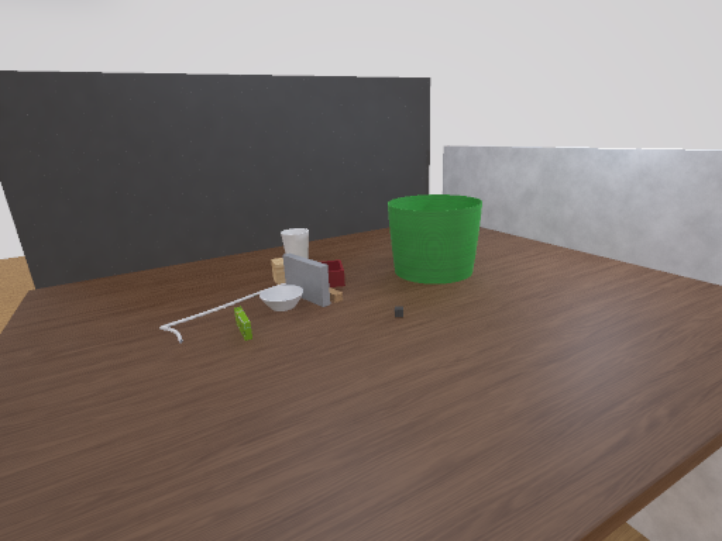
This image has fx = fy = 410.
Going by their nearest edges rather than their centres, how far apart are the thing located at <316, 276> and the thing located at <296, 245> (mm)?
132

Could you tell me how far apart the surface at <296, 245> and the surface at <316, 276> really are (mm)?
249

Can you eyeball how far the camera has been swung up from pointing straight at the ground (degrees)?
71

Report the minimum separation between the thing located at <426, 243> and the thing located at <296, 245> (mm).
219

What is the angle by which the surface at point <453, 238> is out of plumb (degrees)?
5

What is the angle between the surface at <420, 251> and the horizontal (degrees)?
85

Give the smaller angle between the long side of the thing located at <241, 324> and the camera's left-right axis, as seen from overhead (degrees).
63

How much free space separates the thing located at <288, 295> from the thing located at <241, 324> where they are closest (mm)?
52

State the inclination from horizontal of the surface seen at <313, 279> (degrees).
90

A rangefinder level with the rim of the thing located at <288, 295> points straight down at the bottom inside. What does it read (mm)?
26

